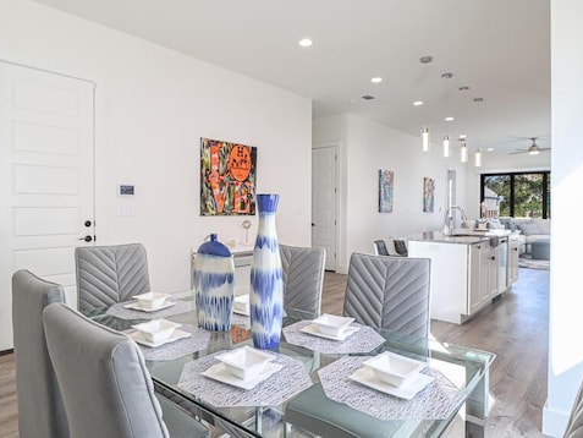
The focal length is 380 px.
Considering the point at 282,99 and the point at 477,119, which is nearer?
the point at 282,99

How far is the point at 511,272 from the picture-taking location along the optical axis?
5483 millimetres

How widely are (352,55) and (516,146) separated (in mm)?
8051

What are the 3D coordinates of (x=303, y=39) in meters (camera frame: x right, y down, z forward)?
(0.11, -1.74, 3.69)

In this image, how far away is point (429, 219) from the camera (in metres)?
9.71

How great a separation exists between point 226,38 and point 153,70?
806mm

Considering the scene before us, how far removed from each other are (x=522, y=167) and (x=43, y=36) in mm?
12177

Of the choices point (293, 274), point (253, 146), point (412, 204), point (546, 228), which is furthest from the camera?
point (546, 228)

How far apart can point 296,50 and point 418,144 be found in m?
5.78

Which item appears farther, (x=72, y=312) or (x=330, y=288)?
(x=330, y=288)

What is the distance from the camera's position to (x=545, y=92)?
5508 millimetres

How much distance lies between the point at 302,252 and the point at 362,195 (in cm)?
476

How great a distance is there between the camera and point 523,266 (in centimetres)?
812

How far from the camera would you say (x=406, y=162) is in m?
8.45

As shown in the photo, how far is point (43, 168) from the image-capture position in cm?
296

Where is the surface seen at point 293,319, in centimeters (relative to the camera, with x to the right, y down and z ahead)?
(1, 48, 180)

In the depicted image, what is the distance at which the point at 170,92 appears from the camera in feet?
12.7

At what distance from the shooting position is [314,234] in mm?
6888

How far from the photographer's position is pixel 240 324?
66.5 inches

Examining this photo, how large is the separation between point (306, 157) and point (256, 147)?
1.06m

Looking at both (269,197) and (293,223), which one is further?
(293,223)

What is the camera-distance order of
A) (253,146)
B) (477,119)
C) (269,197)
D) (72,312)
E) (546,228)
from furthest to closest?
(546,228) > (477,119) > (253,146) > (269,197) > (72,312)

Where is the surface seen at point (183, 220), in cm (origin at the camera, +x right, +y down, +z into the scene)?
(-117, 2, 401)
